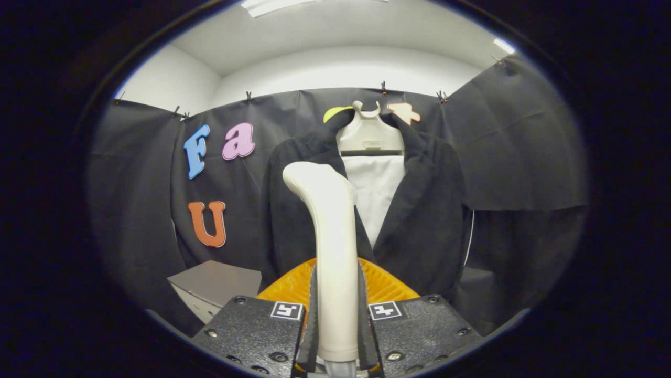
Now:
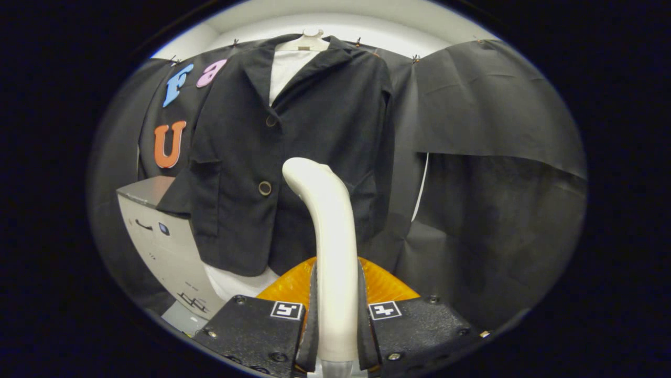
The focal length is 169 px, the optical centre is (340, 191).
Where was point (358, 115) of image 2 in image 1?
[450, 235]
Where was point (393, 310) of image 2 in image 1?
on the gripper
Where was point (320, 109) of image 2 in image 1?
[421, 241]
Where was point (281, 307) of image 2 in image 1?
on the gripper
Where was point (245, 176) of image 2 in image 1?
hidden
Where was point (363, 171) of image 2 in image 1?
[451, 279]
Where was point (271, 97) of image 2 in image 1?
[368, 233]
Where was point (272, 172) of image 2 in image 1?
hidden
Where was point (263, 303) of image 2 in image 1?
on the gripper
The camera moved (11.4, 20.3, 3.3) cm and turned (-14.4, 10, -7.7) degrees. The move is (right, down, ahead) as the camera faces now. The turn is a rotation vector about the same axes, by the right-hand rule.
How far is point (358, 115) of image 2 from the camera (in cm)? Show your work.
In image 1: (450, 235)
Lens distortion: too large to triangulate
Estimated depth ≈ 27.1 cm
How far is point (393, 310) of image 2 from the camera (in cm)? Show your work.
In image 1: it moves with the camera, so can't triangulate
Estimated depth ≈ 6.0 cm
